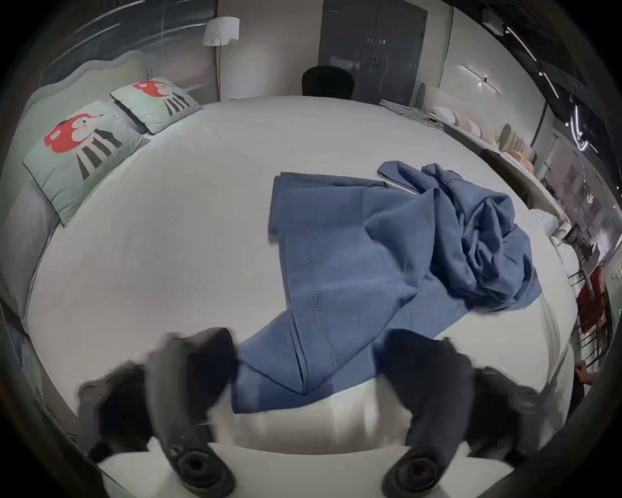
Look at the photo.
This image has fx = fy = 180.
Operator: I need to know if the surface at 463,296 is closer than 33 cm to the camera.
Robot: yes
Operator: the depth at the surface at 201,270, in centimeters? Answer in a sentence.
Robot: The depth is 14.5 cm.
Operator: Could you estimate how far the surface at 345,223 is from the camera, in centimeters? Answer in a sentence.
Robot: That's 16.5 cm.
Operator: Where along the depth axis is the surface at 317,239, counting from the camera, in centimeters? Answer in a sentence.
Robot: The depth is 15.5 cm.
Operator: closer one? the surface at 211,283 / the surface at 314,171
Answer in a sentence.
Robot: The surface at 211,283 is closest.
Operator: What's the depth of the surface at 319,160 in this frame, in centimeters? Tell me briefly.
Robot: About 27.3 cm.
